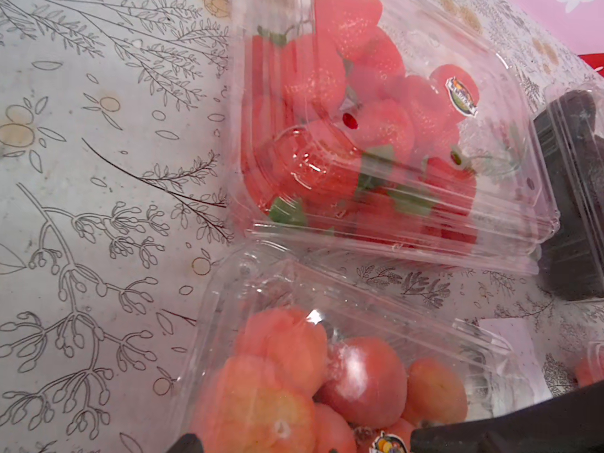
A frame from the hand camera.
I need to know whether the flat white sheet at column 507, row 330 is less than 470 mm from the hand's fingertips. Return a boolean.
True
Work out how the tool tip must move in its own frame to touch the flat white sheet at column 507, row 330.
Right 129 mm, down 107 mm, forward 168 mm
